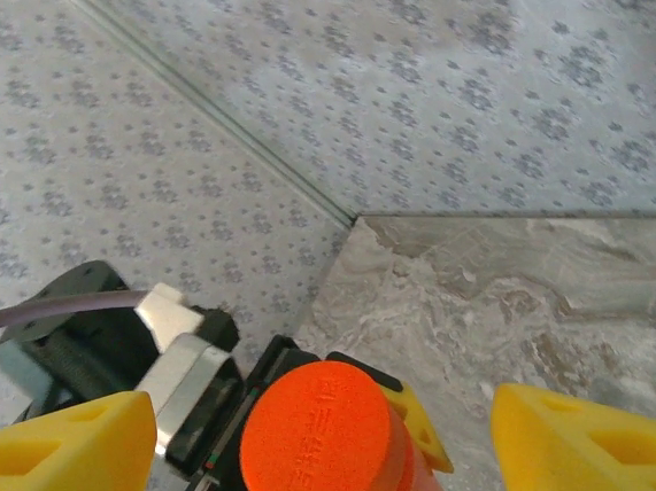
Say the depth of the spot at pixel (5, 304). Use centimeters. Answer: 68.0 cm
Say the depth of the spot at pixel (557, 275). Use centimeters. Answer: 57.2 cm
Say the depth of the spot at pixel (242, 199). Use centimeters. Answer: 89.4 cm
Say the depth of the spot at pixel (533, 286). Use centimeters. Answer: 58.8 cm
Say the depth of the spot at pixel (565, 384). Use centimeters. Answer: 49.5 cm
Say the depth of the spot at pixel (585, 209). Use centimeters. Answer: 59.2 cm
